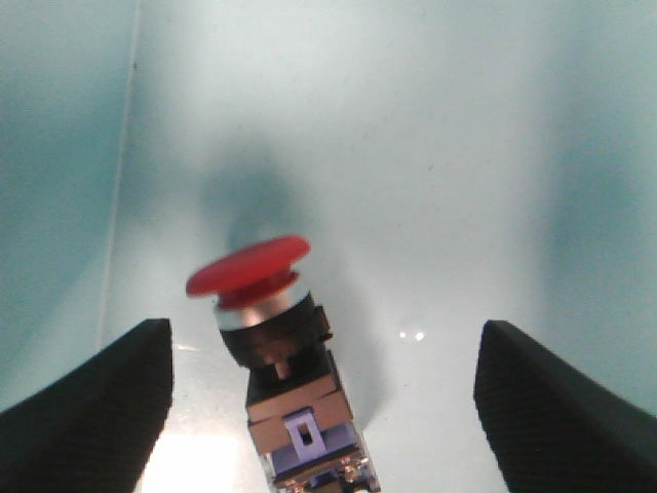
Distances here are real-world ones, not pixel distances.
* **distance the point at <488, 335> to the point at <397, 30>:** 5 in.
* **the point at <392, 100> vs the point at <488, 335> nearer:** The point at <488, 335>.
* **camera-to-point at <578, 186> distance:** 8 in.
